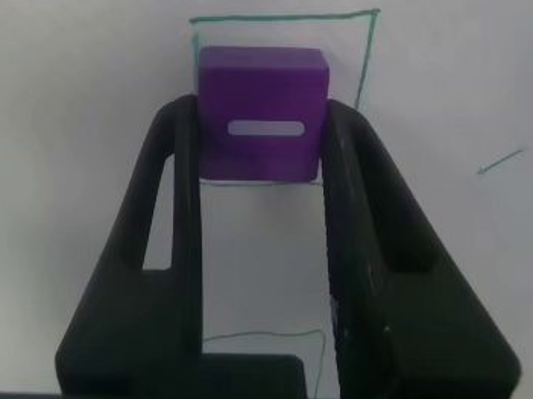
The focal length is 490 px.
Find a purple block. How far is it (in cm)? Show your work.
Pixel: (261, 81)
Edge pixels: (261, 179), (264, 47)
Size in pixels = sqrt((264 - 261)^2 + (179 - 47)^2) = 132 px
True size: about 3.2 cm
Depth = focal length * true size / size in pixels = 490 * 3.2 / 132 = 11.9 cm
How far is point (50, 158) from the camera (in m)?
0.140
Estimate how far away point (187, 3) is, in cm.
12.1
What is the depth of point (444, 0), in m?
0.120
